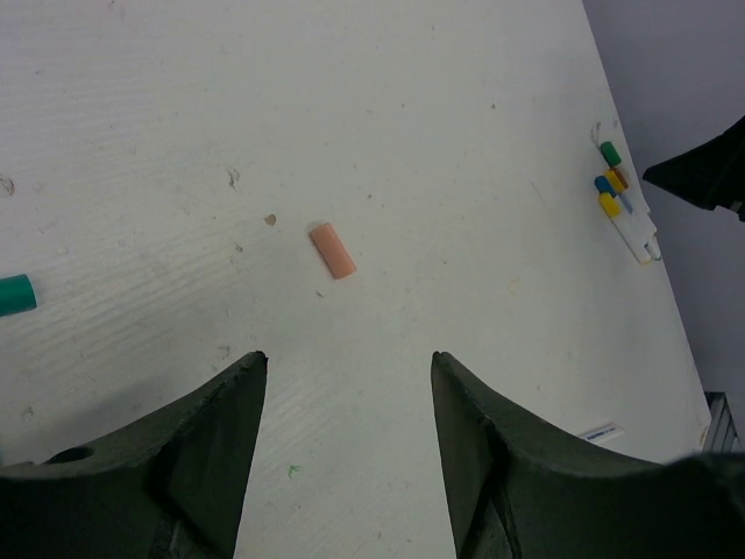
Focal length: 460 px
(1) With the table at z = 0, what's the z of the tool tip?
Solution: The fingertips are 3.4 in off the table.
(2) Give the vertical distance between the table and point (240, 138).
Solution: Point (240, 138) is 0.0 in above the table.
